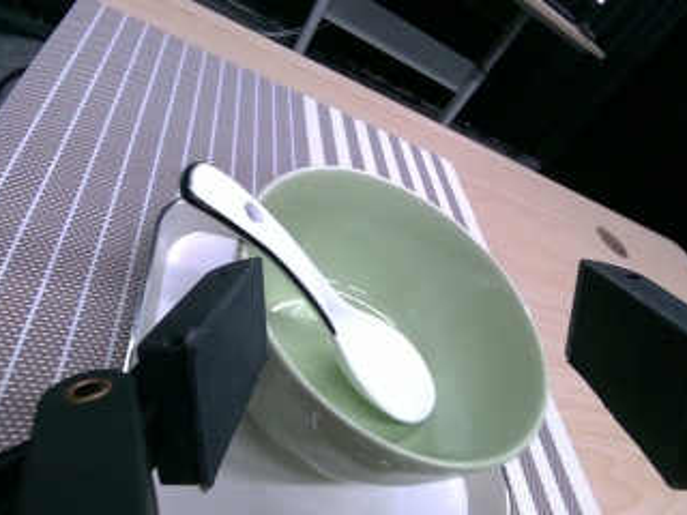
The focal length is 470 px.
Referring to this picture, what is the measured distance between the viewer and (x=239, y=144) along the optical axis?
283 millimetres

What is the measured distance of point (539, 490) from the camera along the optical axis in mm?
222

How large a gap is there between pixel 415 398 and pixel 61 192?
17.0cm

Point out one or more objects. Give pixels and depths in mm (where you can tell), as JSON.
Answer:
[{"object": "green bowl", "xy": [456, 314], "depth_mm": 208}, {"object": "white tray", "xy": [192, 267]}, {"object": "white spoon", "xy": [320, 312], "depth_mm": 154}]

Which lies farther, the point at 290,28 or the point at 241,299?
the point at 290,28

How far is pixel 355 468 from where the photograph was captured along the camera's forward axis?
0.434 feet

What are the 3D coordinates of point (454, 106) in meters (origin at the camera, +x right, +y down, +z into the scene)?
(0.497, -0.678, 2.048)

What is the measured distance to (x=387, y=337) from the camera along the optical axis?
19.7cm

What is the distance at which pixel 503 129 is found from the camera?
2.50 metres

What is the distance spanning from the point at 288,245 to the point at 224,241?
0.09 meters

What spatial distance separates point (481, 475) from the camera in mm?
197

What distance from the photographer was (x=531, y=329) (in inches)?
7.21

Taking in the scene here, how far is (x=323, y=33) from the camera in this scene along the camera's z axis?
2.15 meters

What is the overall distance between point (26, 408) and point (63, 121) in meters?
0.14

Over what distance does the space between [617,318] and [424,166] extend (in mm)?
326

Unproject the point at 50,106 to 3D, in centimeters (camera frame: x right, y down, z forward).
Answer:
(-13.8, -7.2, 22.9)
